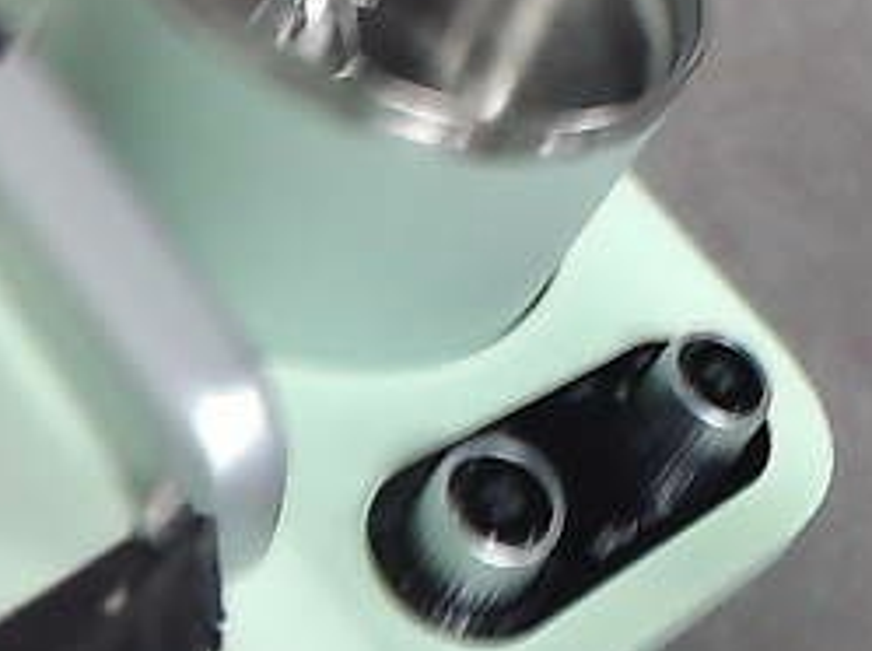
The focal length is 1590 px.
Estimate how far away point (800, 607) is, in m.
0.488
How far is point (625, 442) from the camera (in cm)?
41.8
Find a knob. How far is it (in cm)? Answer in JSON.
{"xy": [492, 502], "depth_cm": 37.3}
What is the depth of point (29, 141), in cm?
32.0
